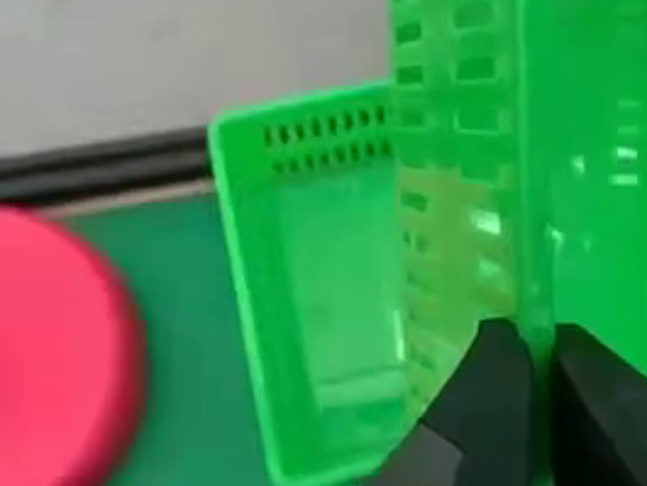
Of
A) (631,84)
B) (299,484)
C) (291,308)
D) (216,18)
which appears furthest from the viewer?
(216,18)

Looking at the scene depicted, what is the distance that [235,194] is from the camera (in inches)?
13.00

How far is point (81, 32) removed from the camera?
55.79 inches

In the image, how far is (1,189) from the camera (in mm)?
381

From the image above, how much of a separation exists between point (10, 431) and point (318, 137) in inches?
6.61

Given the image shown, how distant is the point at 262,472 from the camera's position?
34.4 centimetres

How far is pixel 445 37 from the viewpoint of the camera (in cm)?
13.0

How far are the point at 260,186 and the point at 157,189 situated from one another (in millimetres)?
62

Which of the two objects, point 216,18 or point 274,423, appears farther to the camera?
point 216,18

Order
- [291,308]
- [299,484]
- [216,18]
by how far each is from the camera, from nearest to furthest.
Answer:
[299,484], [291,308], [216,18]

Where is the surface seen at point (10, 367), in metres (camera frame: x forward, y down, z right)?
(0.343, 0.049, -0.122)

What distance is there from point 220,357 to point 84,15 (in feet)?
3.956

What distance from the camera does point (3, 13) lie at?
1.448m

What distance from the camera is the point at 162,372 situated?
0.363m

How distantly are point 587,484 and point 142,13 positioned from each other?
1.440m

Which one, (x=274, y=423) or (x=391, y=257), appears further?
(x=391, y=257)

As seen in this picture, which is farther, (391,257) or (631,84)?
(391,257)

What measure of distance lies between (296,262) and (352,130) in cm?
6.3

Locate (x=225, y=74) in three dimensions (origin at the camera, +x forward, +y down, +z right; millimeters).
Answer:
(1358, -281, -156)

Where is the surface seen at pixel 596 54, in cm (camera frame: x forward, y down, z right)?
(18.2, -4.5, 6.6)

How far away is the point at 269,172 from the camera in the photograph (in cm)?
35.2

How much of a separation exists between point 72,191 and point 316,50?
101.8 centimetres

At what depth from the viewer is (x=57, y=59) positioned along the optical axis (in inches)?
55.45
